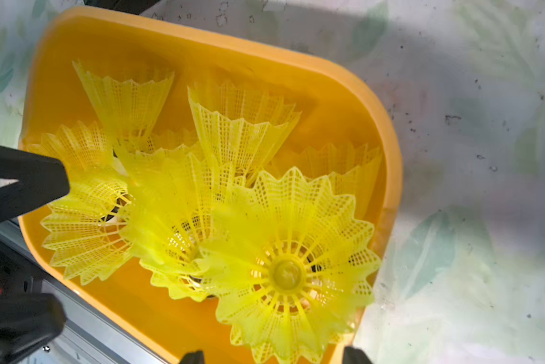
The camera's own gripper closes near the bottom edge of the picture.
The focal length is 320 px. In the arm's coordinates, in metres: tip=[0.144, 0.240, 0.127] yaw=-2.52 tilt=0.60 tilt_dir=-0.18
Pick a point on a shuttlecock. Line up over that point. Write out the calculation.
Shuttlecock: at (289, 276)
Where the gripper would land: (307, 305)
Offset right in the image ≈ -0.009 m
Offset up in the image ≈ 0.010 m
Image right, in the arm's axes = (cos(yaw), sin(yaw)) = (cos(-2.52), sin(-2.52)) = (-0.813, -0.582)
Image up, in the arm's axes = (-sin(yaw), cos(yaw)) = (0.582, -0.813)
Move = offset right × image right + offset up × image up = -0.009 × (-0.813, -0.582) + 0.010 × (0.582, -0.813) = (0.013, -0.003) m
Goal = tip + move = (0.144, 0.240) + (0.013, -0.003) = (0.157, 0.237) m
Distance to move = √(0.013² + (-0.003)²) = 0.013 m
Lined up to begin with (within 0.02 m)? 0.013 < 0.02, so yes
